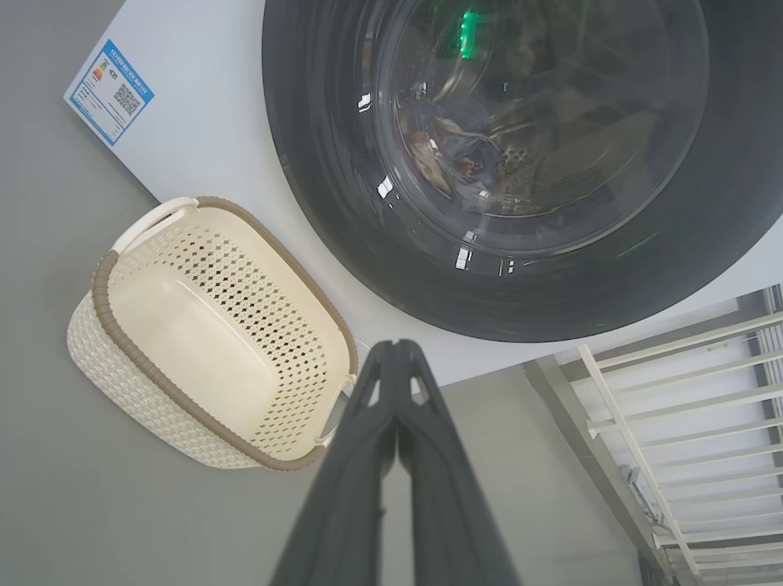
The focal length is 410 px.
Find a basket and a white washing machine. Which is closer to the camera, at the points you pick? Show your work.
Basket: at (210, 339), depth ≈ 52.8 cm
White washing machine: at (648, 134), depth ≈ 36.9 cm
Compare the depths: 36.9 < 52.8
Closer to the camera: white washing machine
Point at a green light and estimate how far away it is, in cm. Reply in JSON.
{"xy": [468, 30], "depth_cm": 39.0}
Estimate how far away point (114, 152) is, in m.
0.49
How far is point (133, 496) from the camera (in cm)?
38.1
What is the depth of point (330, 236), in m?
0.44
